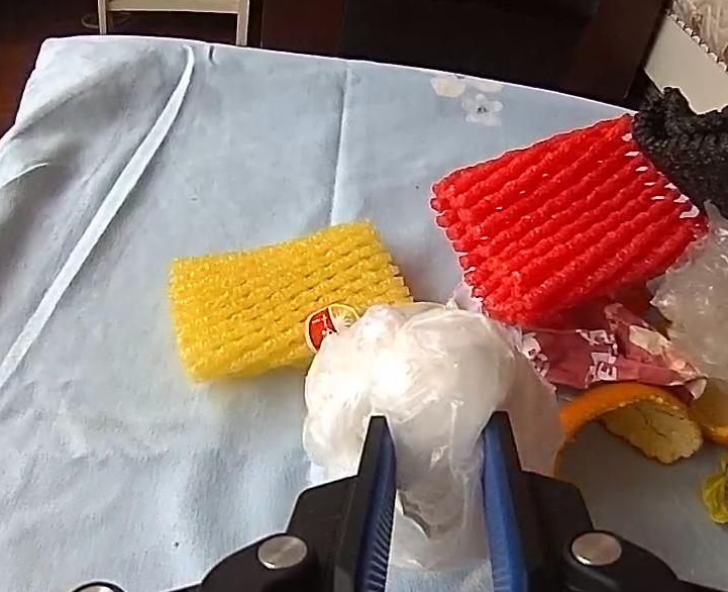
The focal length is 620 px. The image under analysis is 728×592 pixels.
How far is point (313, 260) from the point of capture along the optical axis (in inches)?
8.68

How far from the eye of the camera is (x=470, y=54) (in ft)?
4.358

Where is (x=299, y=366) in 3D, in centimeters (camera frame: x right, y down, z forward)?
(-2.1, 2.3, 20.4)

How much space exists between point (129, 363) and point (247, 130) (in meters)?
0.141

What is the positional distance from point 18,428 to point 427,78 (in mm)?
269

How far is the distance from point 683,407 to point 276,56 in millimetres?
272

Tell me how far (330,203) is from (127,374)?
115 mm

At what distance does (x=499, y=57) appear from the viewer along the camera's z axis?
1332 millimetres

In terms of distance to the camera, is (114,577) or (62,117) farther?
(62,117)

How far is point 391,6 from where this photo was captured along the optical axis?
1240 millimetres

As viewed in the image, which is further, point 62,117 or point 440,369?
point 62,117

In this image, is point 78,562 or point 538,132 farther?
point 538,132

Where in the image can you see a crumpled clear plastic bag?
[410,378]

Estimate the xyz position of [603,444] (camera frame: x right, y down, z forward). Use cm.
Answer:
(8.0, 5.1, 19.6)

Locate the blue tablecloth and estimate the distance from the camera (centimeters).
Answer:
[42,361], 19.4 centimeters

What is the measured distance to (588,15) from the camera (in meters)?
1.238

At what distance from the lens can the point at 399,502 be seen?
12.3cm

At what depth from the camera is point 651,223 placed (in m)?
0.186

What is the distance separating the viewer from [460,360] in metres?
0.123
